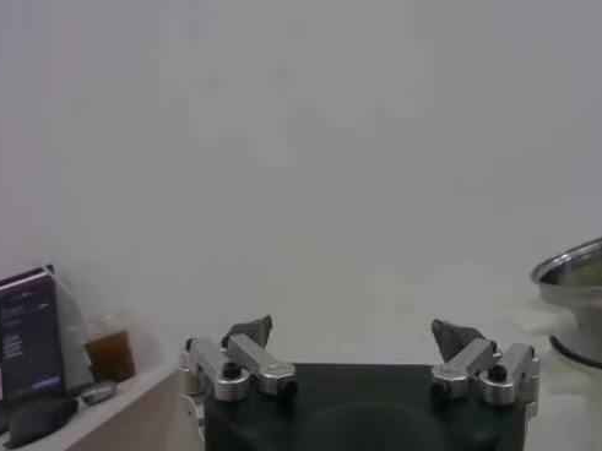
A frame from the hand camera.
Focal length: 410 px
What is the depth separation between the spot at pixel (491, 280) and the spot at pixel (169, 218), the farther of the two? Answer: Approx. 14.2 cm
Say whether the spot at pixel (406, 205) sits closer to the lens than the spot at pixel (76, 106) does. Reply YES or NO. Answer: YES
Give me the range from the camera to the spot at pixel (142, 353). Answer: Approx. 85.2 cm
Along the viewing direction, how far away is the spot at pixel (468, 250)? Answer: Approx. 71.4 cm
